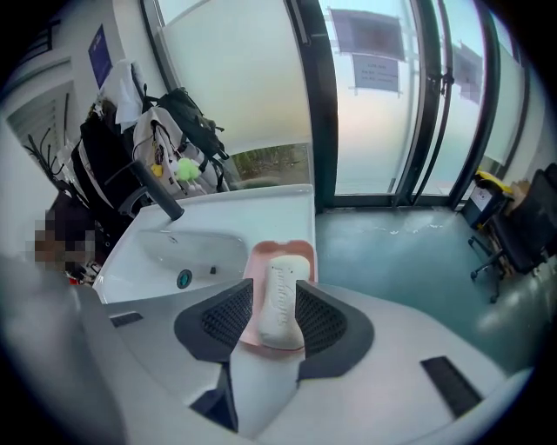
Report the depth value at the surface at 323,191. Answer: approx. 1.086 m
Estimate how far from the lens the pink soap dish at 262,255 is. If something is missing from the image, reply can't see it. Answer: approx. 0.169 m
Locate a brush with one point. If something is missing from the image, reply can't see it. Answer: can't see it
